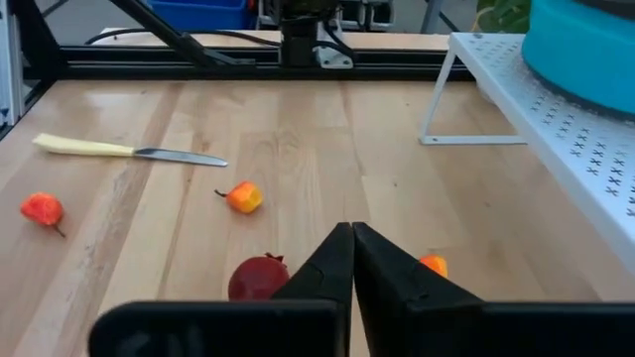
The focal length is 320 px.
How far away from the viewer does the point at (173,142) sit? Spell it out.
Thirty-nine centimetres
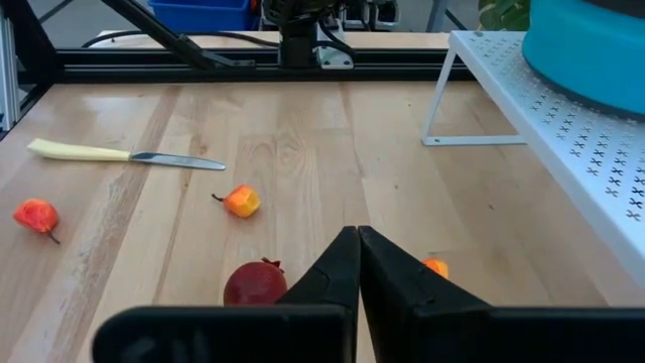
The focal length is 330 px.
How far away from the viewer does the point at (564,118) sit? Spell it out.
Twenty-two centimetres
